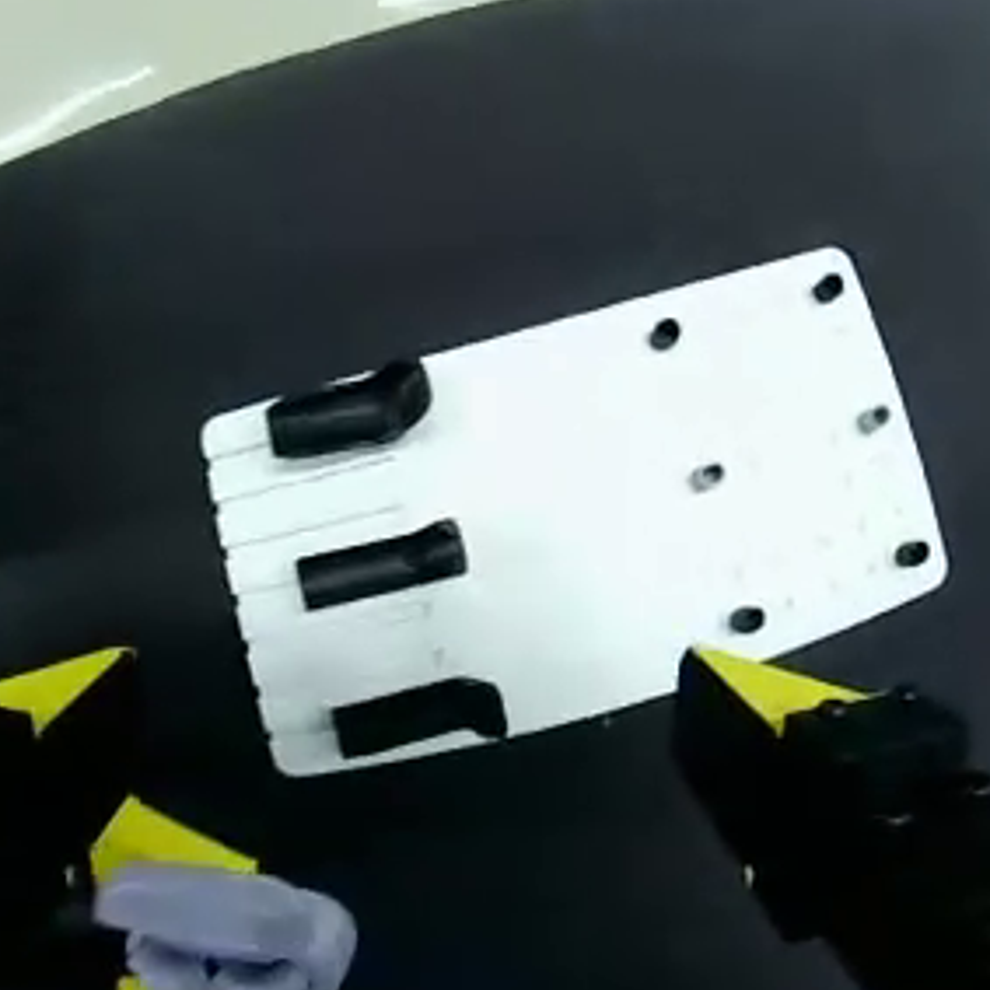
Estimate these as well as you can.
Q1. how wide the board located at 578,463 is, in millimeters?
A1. It's about 159 millimeters across.

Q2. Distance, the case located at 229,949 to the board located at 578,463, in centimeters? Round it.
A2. About 22 centimeters, straight-line.

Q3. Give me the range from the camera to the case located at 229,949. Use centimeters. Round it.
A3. Somewhere near 11 centimeters.

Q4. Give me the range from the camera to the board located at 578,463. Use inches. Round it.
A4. The board located at 578,463 sits about 11 inches away.

